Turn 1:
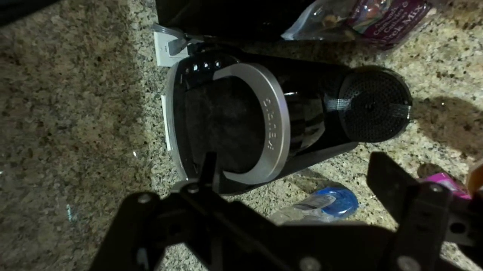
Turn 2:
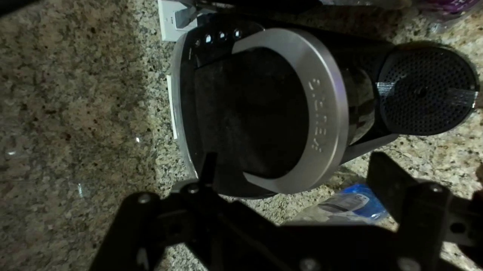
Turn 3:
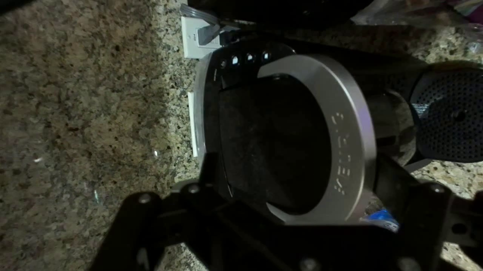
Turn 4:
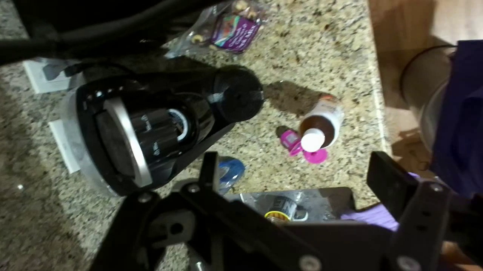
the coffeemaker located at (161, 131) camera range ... 397 mm
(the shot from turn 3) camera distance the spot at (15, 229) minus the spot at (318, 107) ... 179 mm
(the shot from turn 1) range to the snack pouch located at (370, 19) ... 380 mm
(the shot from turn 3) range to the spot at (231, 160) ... 280 mm
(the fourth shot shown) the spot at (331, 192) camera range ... 712 mm
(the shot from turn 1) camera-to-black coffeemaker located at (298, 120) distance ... 311 mm
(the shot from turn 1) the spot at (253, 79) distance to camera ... 267 mm
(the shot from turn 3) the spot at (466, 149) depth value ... 351 mm
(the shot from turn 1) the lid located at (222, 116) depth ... 307 mm
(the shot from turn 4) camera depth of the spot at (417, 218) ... 90 mm
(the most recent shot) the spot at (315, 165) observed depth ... 672 mm
